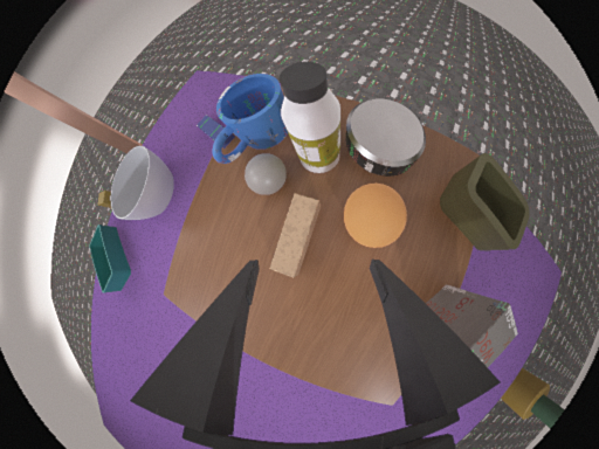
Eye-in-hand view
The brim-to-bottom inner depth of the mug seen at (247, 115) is 6 cm.
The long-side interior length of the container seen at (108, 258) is 10 cm.
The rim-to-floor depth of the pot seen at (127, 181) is 6 cm.
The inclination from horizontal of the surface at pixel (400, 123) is 0 degrees.
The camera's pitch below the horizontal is 78 degrees.
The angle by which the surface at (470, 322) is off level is 90 degrees.
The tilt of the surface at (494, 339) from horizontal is 0 degrees.
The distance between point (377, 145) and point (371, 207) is 7 cm.
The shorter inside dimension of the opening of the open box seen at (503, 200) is 4 cm.
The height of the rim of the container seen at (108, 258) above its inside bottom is 4 cm.
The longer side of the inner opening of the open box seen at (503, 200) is 7 cm.
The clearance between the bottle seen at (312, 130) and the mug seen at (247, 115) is 2 cm.
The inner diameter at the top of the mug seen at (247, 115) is 6 cm.
